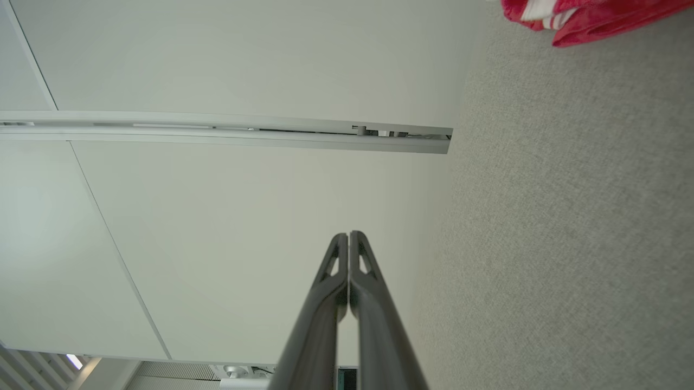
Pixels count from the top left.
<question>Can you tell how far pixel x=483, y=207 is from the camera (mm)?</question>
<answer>267 millimeters</answer>
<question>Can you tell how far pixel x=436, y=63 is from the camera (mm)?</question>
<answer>590 millimeters</answer>
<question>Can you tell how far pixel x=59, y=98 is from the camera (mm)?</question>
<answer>632 millimeters</answer>
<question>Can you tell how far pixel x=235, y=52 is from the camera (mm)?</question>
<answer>589 millimeters</answer>
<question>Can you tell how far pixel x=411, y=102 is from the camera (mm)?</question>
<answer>632 millimeters</answer>
